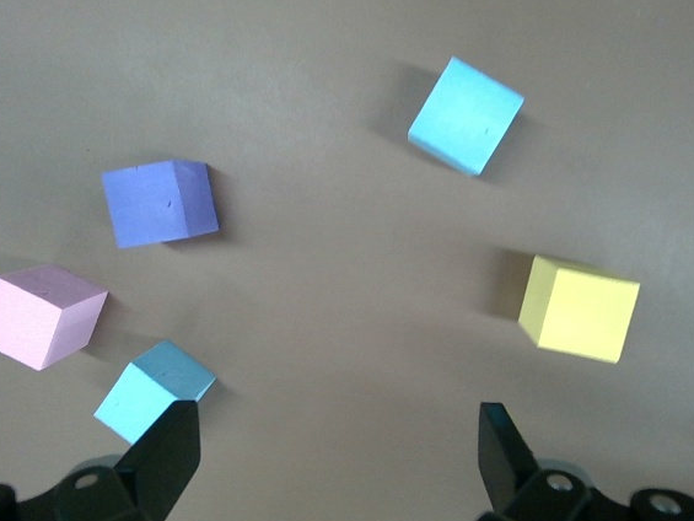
Query: To slide the purple block @ (160, 203) to the nearest side edge of the photo, which way should it move, left or right?
Result: Left
Query: Relative to the pink block @ (41, 315), which way, right or left in the camera view, is the gripper's sideways misalignment?
Result: Right
Query: Does a push to the left in the image carry the pink block @ (41, 315) away from or toward the purple block @ (160, 203)?
Result: Away from
